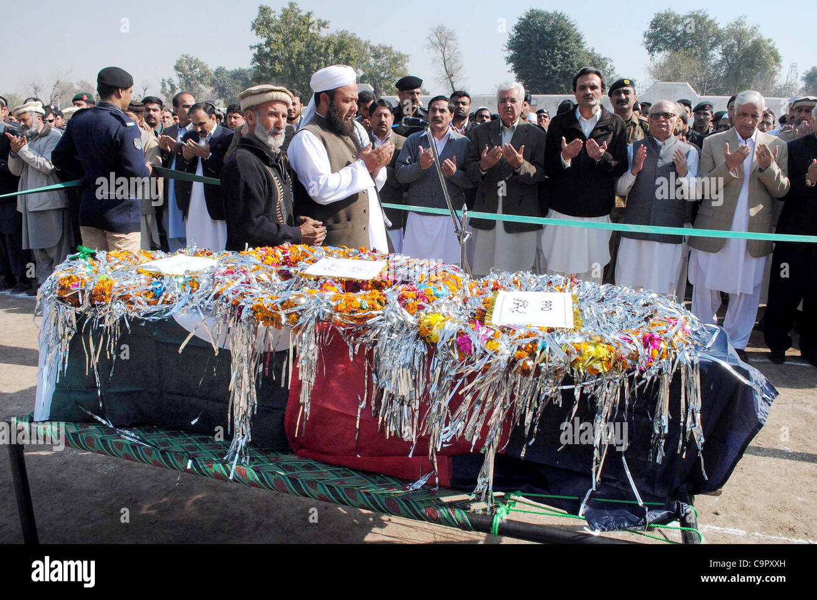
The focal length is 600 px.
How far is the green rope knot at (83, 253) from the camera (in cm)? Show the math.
Edge pixels: (69, 256), (95, 255)
True size ≈ 12.3 cm
Size in pixels = √((95 - 69)² + (256 - 255)²) = 26 px
Depth = focal length · true size / size in pixels = 600 · 12.3 / 26 = 283.8 cm
